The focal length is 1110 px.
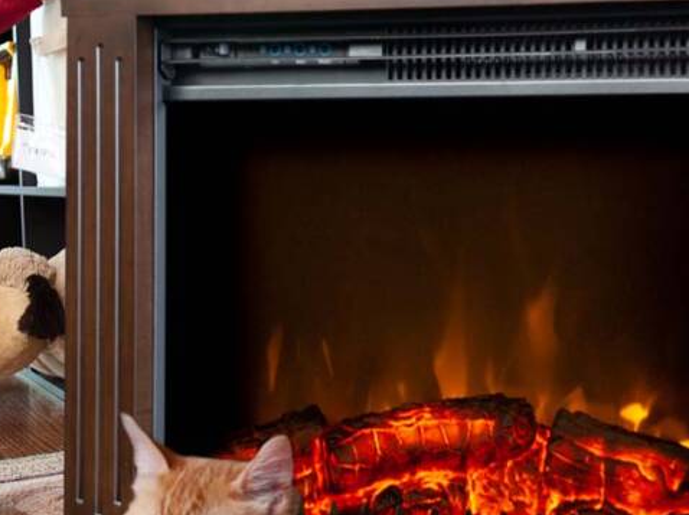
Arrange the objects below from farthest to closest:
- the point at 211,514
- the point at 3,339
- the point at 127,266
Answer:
1. the point at 3,339
2. the point at 127,266
3. the point at 211,514

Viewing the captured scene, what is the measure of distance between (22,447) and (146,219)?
101 cm

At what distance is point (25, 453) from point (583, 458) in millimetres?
1125

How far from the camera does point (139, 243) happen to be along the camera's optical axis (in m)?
1.24

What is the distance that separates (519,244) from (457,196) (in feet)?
0.32

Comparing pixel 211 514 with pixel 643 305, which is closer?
pixel 211 514

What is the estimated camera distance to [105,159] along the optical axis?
1249mm

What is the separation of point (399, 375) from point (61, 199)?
4.73ft

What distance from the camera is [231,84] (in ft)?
4.16

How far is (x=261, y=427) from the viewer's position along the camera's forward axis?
1.42m

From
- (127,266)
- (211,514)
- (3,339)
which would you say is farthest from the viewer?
(3,339)

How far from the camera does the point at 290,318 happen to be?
1.44m

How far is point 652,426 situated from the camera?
139 cm

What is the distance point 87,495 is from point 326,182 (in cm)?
50

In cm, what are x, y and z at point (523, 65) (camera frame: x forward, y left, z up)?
(122, -19, 20)

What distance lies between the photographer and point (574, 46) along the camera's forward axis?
1.21 metres

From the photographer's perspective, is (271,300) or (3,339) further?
(3,339)

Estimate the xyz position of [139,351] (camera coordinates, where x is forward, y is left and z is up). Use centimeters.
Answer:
(124, 23, -11)

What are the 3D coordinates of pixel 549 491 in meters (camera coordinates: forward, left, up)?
(1.33, -0.24, -0.28)

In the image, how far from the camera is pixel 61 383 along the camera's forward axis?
2.55m

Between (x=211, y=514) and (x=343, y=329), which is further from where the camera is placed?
(x=343, y=329)

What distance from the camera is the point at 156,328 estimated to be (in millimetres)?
1245

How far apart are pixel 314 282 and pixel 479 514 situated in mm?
357
